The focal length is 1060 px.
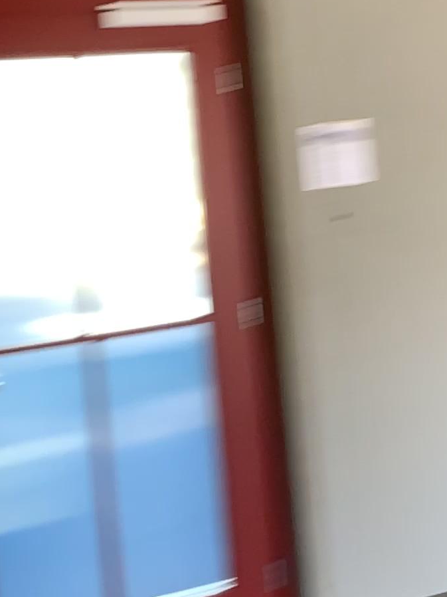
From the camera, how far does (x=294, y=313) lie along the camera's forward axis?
3504mm

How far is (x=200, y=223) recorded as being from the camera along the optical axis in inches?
136

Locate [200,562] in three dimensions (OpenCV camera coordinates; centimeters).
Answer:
(-7, 85, 357)

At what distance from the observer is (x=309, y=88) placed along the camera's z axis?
136 inches

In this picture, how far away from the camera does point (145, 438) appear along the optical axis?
346cm

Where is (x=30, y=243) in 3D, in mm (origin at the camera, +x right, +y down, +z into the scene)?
(-590, -169, 3294)

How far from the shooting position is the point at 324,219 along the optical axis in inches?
138

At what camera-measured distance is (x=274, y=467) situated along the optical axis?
11.8ft

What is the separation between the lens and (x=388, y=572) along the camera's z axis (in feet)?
12.1

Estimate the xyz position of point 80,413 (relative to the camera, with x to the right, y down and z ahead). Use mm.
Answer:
(-441, 350, 3380)

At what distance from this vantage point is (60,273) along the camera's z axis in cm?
333

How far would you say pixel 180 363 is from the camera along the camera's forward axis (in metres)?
3.47
